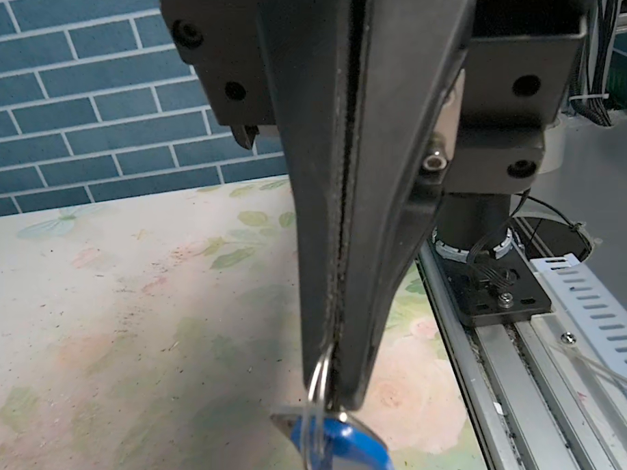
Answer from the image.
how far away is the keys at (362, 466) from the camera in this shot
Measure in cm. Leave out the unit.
9.2
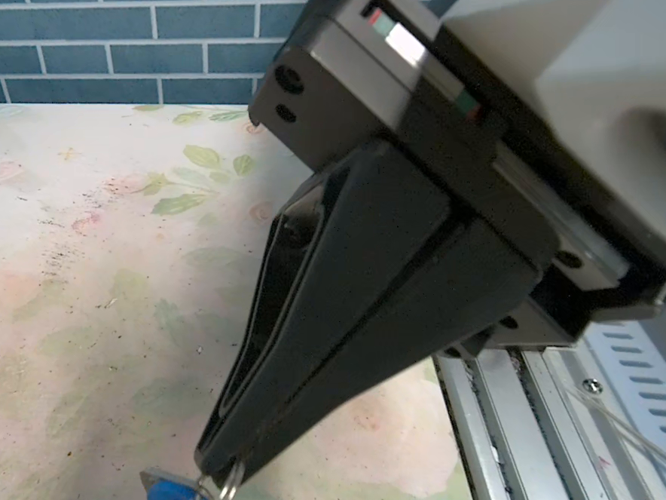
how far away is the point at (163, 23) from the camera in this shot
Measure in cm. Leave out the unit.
60.2
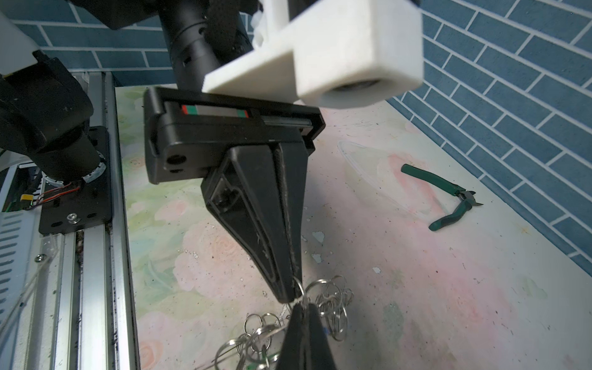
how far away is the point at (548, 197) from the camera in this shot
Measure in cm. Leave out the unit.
43.6
